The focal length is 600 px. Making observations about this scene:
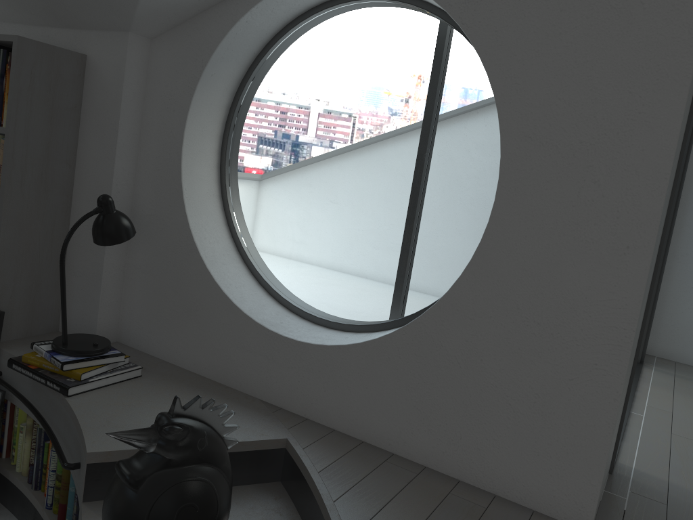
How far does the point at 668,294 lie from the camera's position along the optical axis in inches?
176

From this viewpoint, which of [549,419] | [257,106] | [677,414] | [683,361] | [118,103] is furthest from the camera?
[257,106]

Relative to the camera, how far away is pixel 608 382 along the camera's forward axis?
1886 mm

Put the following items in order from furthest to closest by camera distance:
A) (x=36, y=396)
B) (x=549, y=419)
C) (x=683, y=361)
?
(x=683, y=361), (x=36, y=396), (x=549, y=419)

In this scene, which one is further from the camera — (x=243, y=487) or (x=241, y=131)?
(x=241, y=131)

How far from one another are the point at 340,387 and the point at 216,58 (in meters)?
1.53

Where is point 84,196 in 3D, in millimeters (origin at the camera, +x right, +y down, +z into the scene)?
(-1258, -221, 2886)

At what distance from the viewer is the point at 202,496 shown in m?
1.48

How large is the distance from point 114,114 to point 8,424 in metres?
1.49

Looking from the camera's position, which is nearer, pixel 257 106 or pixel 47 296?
pixel 47 296

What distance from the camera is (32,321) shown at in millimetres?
2868

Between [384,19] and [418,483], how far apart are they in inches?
1298

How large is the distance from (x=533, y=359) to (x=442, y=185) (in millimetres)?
37791

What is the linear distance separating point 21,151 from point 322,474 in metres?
1.91

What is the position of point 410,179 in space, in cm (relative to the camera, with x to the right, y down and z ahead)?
(240, -233, 2252)

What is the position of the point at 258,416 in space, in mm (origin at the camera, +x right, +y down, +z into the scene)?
(-350, 695, 2398)

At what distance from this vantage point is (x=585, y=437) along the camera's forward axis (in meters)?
1.92

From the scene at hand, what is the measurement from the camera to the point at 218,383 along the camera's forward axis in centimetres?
266

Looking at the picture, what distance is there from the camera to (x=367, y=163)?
2270 cm

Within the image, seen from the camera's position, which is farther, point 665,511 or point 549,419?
point 665,511

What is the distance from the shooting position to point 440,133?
3887 centimetres

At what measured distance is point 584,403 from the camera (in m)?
1.92

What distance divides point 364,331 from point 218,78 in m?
1.33
